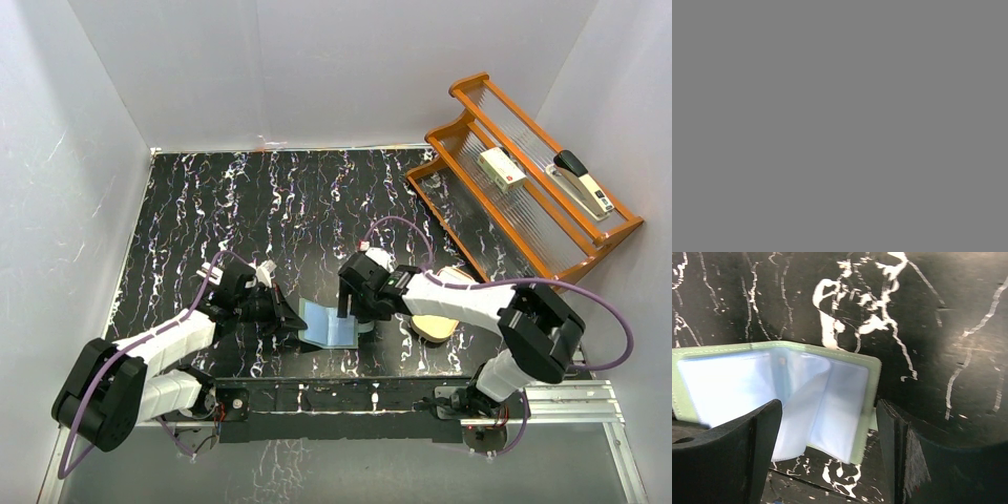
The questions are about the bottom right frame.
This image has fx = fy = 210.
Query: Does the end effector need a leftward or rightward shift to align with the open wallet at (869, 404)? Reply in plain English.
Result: Relative to my fingers, the open wallet at (869, 404) is on my right.
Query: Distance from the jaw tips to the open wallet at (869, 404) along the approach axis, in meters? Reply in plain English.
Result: Along where the gripper points, the separation between its tips and the open wallet at (869, 404) is 0.006 m.
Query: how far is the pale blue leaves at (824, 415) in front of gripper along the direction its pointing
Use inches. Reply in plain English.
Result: Counting only the direction the gripper points, the pale blue leaves at (824, 415) is ahead of the jaw tips by 0.3 in.
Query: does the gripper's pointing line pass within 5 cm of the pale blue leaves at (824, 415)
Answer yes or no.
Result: Yes.
